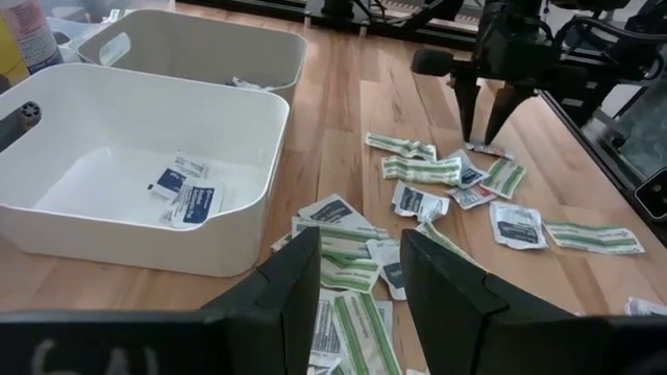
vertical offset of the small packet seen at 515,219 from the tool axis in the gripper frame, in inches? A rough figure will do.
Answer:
In the end effector's frame, the vertical correction needed to align with the small packet seen at 515,219 is 3 in down.
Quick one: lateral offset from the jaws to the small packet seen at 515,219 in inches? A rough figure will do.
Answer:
About 7 in to the right.
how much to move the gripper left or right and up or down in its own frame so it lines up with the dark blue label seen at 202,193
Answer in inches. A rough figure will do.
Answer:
It's 5 in to the left and 2 in down.
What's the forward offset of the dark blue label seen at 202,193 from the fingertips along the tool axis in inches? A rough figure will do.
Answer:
7 in in the pointing direction.
